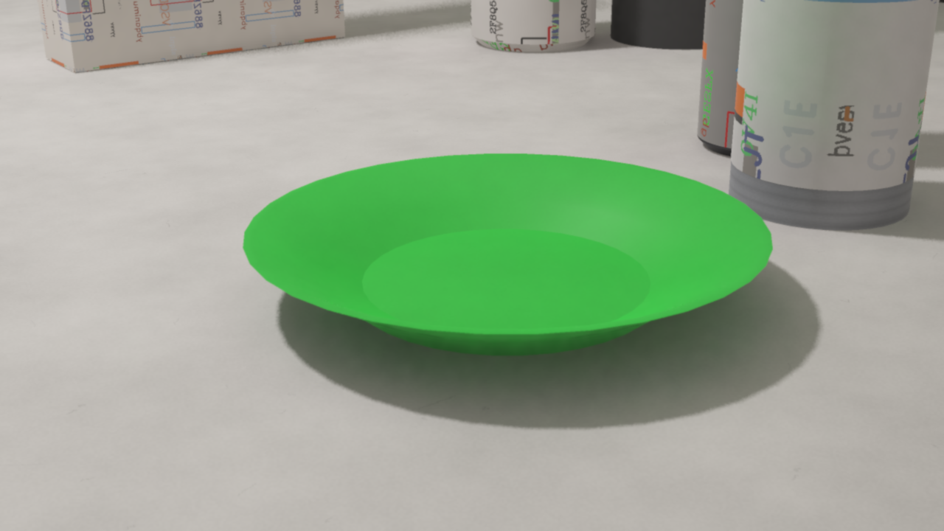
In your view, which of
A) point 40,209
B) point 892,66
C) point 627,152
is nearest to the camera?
point 892,66

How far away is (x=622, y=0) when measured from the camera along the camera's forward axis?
74.3cm

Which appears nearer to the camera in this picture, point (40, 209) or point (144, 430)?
point (144, 430)

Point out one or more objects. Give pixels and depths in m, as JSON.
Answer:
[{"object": "plate", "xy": [507, 248], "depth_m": 0.386}]

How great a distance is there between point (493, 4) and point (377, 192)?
34.5cm

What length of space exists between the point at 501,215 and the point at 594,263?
50 mm

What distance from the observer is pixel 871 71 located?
392 mm

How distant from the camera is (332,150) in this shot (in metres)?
0.516

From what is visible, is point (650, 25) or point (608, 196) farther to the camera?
point (650, 25)

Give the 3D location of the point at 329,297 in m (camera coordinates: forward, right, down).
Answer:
(0.324, -0.040, 0.009)

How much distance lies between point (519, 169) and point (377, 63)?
0.969 feet

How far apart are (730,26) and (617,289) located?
0.179m

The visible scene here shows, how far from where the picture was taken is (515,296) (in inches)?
13.70

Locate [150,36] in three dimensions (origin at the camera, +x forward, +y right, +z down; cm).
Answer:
(69.5, -19.6, -13.9)

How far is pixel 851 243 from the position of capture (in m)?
0.401

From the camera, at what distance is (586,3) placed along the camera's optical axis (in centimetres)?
72.4

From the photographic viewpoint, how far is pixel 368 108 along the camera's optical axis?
1.933ft

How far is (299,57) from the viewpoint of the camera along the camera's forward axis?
0.716 m
